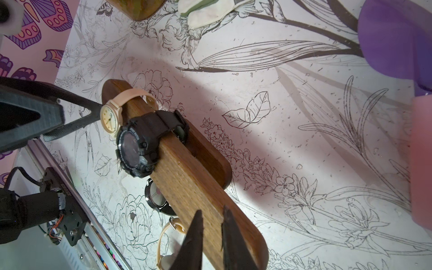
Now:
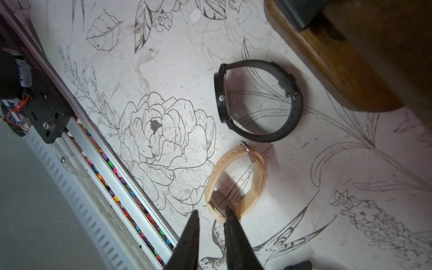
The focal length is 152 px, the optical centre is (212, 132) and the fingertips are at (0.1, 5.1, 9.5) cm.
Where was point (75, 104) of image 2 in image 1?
[89, 213]
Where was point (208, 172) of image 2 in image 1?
[165, 241]
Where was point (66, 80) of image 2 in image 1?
[84, 198]
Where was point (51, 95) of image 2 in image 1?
[75, 210]
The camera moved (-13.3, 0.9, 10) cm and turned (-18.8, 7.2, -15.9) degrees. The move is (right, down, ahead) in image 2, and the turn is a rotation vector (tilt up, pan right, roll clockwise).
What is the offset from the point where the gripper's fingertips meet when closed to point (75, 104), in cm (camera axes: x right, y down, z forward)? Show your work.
Match in image 1: (89, 213)
Lens distortion: small
Without the rotation = (89, 213) rotated by (18.8, -7.2, 15.9) degrees = (54, 124)
Parallax in x = 54 − 75 = -21 px
Pixels from centre = 54 − 212 = -158 px
Depth = (focal length × move right − pixels from centre × move ahead) ÷ parallax = (152 × (-13.3) − (-158) × 10) ÷ (-21) = (-2021.6 − (-1580)) ÷ (-21) = -441.6 ÷ (-21) = 21.0 cm
Right of the camera ≈ -19.0 cm
Down from the camera ≈ -3.5 cm
Offset = (right, down, depth) − fingertips = (-19.0, -3.5, 21.0) − (0.1, 5.1, 9.5) = (-19.1, -8.6, 11.5) cm
Between the fingers? no
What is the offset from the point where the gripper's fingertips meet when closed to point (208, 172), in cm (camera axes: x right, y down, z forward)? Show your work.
Match in image 1: (165, 241)
Lens distortion: small
Without the rotation = (165, 241) rotated by (18.8, -7.2, 15.9) degrees = (132, 165)
Parallax in x = 132 − 208 = -76 px
Pixels from centre = 132 − 212 = -80 px
Depth = (focal length × move right − pixels from centre × move ahead) ÷ parallax = (152 × (-13.3) − (-80) × 10) ÷ (-76) = (-2021.6 − (-800)) ÷ (-76) = -1221.6 ÷ (-76) = 16.1 cm
Right of the camera ≈ -0.4 cm
Down from the camera ≈ 4.0 cm
Offset = (right, down, depth) − fingertips = (-0.4, 4.0, 16.1) − (0.1, 5.1, 9.5) = (-0.5, -1.1, 6.6) cm
Between the fingers? no
